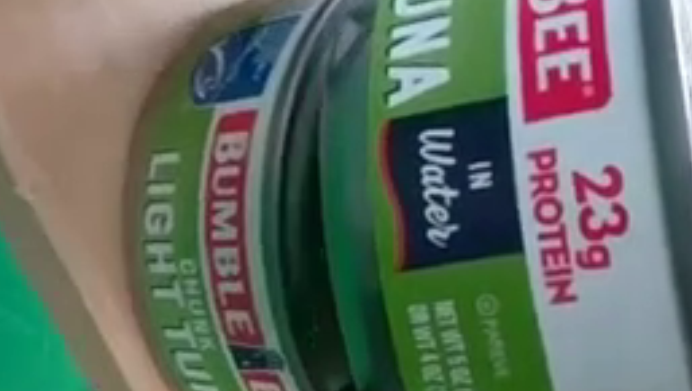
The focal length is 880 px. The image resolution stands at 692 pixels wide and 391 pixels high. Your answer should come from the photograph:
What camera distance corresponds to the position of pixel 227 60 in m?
0.12

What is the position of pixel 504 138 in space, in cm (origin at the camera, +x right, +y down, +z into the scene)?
(1.5, -0.5, 8.2)

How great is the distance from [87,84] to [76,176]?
1.2cm

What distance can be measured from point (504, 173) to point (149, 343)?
2.65 inches

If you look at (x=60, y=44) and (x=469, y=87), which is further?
(x=60, y=44)

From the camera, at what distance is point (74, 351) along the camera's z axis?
0.13 meters

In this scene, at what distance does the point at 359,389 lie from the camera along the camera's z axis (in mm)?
93

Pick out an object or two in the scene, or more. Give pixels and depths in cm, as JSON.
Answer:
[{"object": "green-labelled tuna can", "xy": [539, 233], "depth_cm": 8.0}]

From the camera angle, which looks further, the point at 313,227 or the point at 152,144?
the point at 152,144

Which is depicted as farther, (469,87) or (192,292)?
(192,292)

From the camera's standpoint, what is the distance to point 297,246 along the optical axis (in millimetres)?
105

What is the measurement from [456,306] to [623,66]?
0.03 metres

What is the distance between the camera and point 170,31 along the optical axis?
137 millimetres

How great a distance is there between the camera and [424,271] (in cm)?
8.5

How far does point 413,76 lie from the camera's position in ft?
0.29

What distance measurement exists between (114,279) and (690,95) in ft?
0.27

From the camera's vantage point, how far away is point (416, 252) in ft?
0.28

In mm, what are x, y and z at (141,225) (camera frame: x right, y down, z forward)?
(-26, 4, 126)
